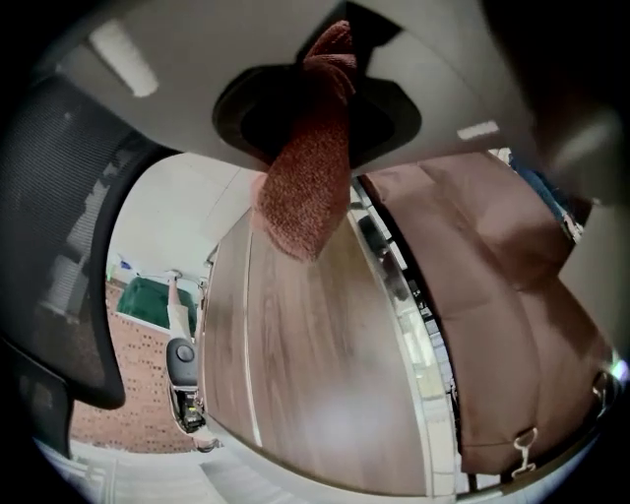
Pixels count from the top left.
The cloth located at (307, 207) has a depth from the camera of 7 cm.
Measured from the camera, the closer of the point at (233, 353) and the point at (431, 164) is the point at (431, 164).
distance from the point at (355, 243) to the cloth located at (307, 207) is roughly 17 cm
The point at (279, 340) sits 25 cm from the camera.
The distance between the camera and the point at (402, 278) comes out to 16 cm.
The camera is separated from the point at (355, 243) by 23 cm.
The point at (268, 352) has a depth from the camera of 26 cm.
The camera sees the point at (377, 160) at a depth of 7 cm.
